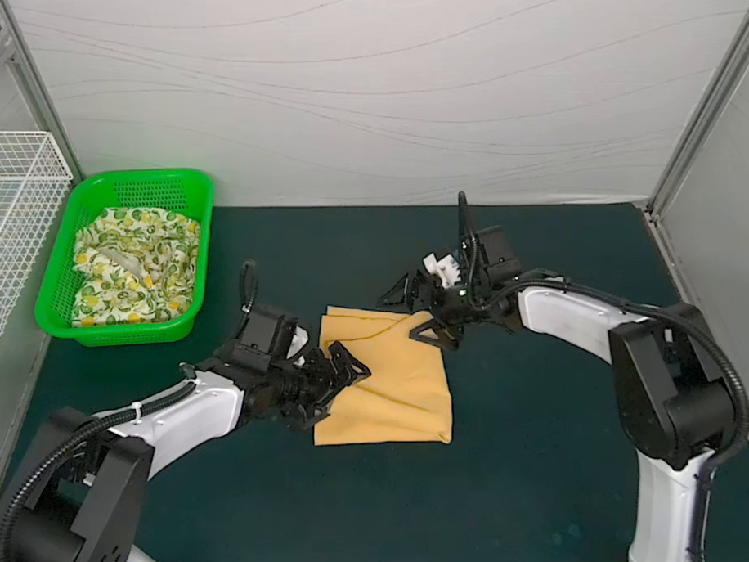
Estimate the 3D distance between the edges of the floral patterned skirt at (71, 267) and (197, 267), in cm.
22.4
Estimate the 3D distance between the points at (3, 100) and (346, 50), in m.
0.575
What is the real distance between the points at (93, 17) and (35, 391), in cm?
61.0
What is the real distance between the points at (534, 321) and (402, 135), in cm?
54.6
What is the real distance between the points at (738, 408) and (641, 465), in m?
0.108
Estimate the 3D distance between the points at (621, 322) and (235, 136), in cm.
78.0
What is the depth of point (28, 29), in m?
0.963
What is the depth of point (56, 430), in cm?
47.3
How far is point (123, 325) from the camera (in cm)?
103.0
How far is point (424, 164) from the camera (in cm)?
119.9
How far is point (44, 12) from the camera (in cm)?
94.2
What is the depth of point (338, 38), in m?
0.965
